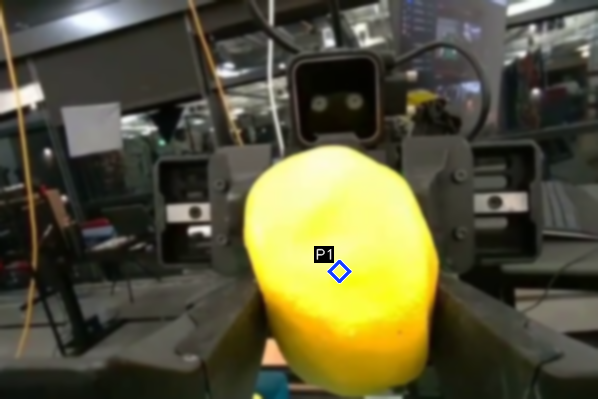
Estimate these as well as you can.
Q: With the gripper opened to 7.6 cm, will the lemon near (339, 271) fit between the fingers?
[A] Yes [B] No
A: A
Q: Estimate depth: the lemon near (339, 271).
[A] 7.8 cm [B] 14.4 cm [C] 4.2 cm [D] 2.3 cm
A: A
